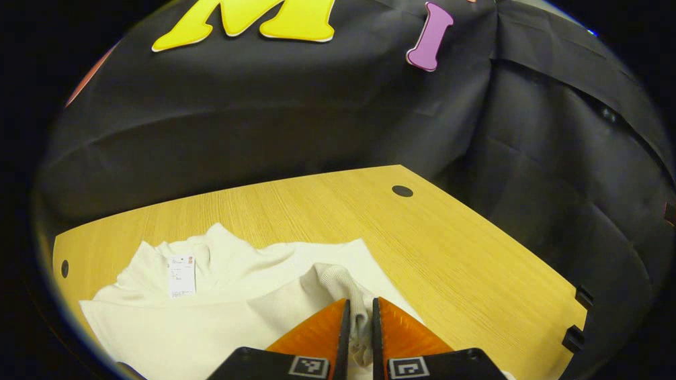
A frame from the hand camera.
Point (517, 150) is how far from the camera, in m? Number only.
0.550
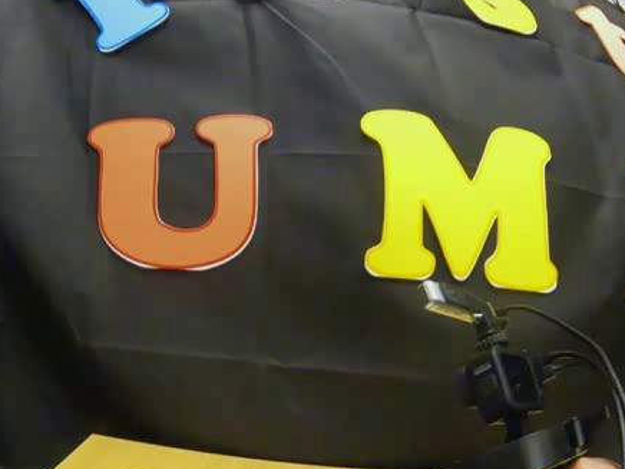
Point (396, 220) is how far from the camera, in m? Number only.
0.745
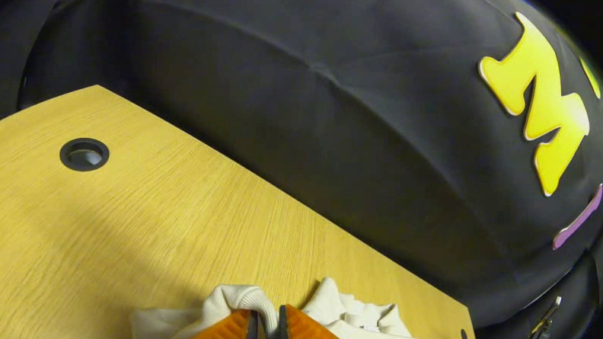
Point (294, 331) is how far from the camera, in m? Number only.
0.089
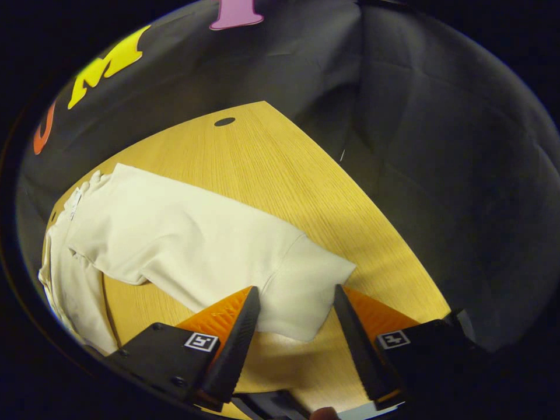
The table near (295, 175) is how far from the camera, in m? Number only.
0.243
